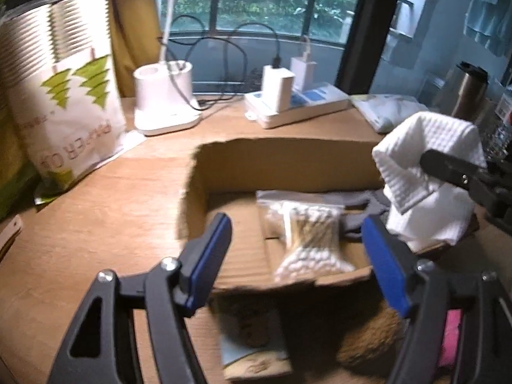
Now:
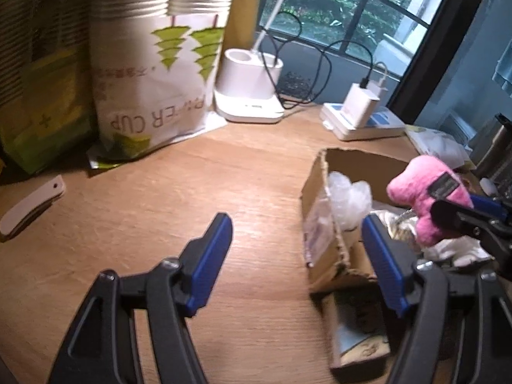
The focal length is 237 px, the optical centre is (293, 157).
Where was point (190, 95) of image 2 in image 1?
[92, 124]
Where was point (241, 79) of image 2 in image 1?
[154, 92]
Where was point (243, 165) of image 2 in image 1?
[152, 176]
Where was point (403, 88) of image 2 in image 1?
[348, 58]
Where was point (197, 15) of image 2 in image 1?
[74, 55]
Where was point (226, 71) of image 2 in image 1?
[140, 89]
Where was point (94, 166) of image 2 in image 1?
[38, 202]
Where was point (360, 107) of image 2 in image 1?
[276, 89]
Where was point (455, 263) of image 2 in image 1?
hidden
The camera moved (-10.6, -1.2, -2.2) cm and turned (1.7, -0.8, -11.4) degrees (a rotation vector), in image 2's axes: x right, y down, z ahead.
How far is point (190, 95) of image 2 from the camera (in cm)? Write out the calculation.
In image 1: (92, 124)
Lens distortion: too large to triangulate
Depth ≈ 21.8 cm
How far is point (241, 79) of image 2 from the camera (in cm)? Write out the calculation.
In image 1: (154, 92)
Lens distortion: too large to triangulate
Depth ≈ 32.0 cm
